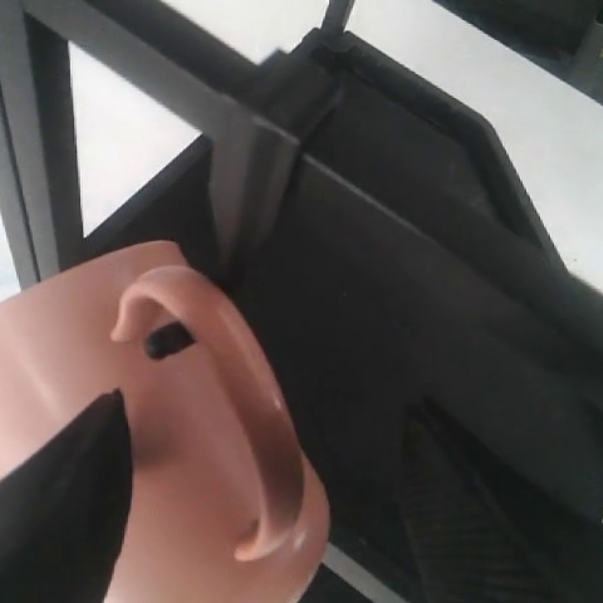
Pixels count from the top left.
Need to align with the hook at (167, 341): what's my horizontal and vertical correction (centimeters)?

1.9 to the left and 1.9 up

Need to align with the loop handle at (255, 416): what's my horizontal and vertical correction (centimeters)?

0.2 to the left and 0.8 up

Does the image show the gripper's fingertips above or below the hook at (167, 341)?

below

